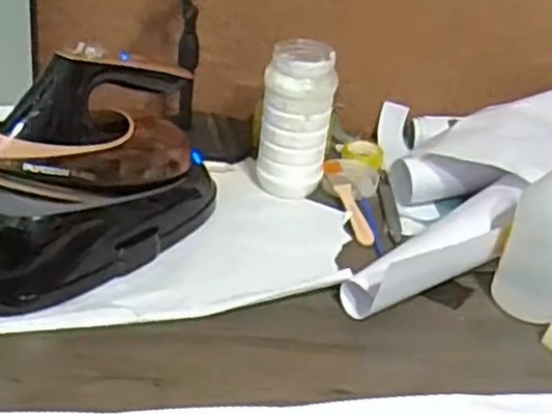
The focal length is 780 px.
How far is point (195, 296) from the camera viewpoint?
0.75 metres

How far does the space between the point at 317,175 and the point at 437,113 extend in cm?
24.5

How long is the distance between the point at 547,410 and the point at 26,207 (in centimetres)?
49.5

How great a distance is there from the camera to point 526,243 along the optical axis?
75.5cm

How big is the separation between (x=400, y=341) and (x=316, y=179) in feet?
0.83

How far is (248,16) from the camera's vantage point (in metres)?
1.02

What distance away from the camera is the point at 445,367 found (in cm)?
72.1

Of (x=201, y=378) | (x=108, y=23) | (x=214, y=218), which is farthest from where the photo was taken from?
(x=108, y=23)

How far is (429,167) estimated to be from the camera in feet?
2.94

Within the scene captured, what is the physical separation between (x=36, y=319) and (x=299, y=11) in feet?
1.75

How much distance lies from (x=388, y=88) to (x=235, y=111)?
210mm

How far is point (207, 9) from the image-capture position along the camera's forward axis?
100.7 cm

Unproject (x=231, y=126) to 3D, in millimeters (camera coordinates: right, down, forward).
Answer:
(-60, -107, 1045)

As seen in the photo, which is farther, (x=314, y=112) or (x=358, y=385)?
(x=314, y=112)

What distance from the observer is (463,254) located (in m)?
0.78

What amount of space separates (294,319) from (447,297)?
166 millimetres

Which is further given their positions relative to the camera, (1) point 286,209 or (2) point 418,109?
(2) point 418,109

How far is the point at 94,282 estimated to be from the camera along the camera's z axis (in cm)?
75.0

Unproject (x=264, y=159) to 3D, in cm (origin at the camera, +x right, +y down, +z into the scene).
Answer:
(-1.3, -5.4, 89.8)

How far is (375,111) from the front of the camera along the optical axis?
1.06 metres

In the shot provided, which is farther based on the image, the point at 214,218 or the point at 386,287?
the point at 214,218

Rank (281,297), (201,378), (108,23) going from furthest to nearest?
(108,23) → (281,297) → (201,378)

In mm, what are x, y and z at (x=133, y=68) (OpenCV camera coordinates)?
(-140, -136, 767)
